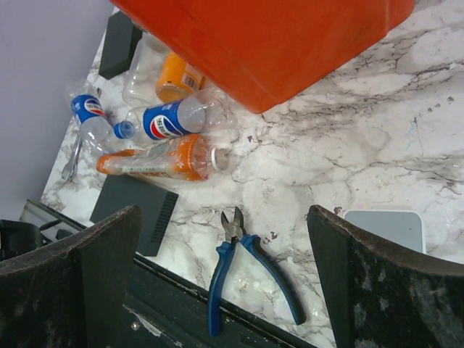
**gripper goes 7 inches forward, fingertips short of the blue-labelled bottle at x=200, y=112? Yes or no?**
yes

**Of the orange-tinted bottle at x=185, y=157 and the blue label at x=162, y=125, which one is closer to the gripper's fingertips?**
the orange-tinted bottle

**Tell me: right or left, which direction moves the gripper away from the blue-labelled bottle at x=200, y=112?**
right

